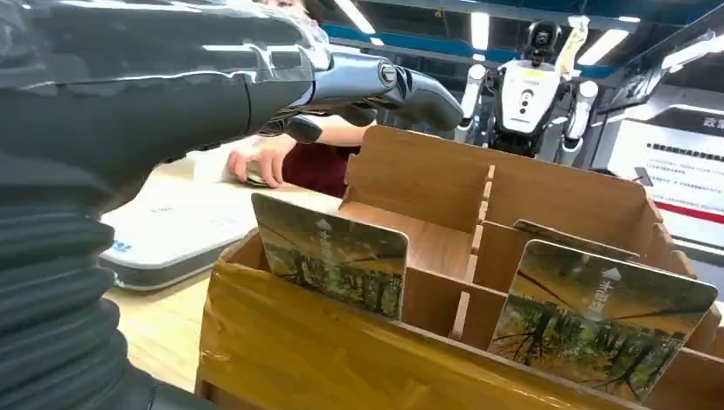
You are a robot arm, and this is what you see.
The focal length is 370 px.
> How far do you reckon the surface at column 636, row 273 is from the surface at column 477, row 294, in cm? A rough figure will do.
That's roughly 6 cm.
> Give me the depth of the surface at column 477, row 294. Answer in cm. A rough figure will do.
15 cm.
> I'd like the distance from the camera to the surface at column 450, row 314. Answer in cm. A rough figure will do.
Close to 15 cm.
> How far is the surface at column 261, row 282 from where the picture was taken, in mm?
It's roughly 143 mm from the lens.
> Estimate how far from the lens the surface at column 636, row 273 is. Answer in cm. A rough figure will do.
Close to 11 cm.
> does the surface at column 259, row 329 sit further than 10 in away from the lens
No.
